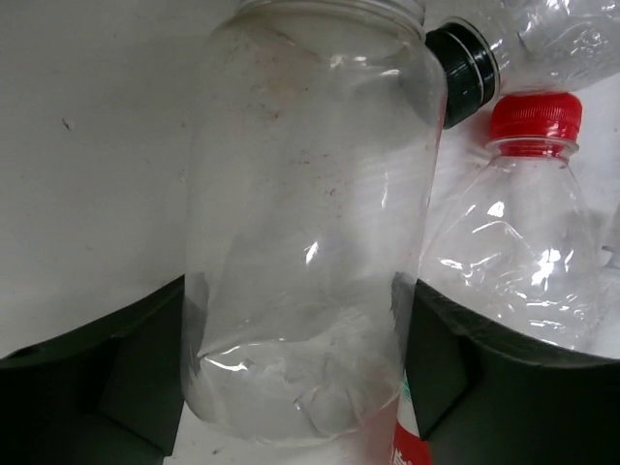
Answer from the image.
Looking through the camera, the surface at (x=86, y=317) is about 14.4 centimetres away.
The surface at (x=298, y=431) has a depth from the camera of 12.8 centimetres.
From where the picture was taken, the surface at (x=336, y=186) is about 12.5 centimetres away.
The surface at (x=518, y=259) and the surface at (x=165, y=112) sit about 16.7 centimetres from each other.
